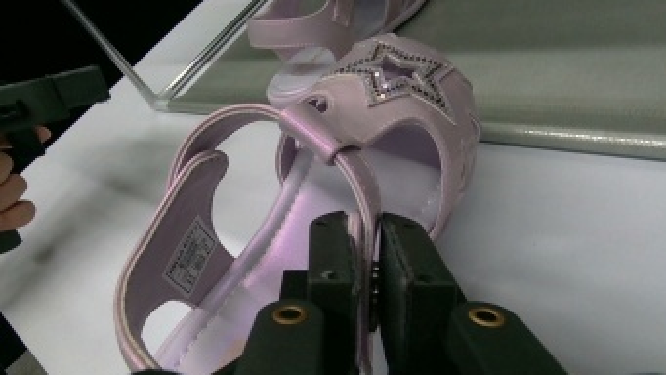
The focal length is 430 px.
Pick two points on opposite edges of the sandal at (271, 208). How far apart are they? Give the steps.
Real size ~ 13.6 cm
Edge pixels: (115, 300), (470, 91)
Size in the image = sqrt((470 - 115)**2 + (300 - 91)**2) = 412 px
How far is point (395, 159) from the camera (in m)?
0.176
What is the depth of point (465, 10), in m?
0.297
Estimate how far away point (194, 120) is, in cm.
38.8
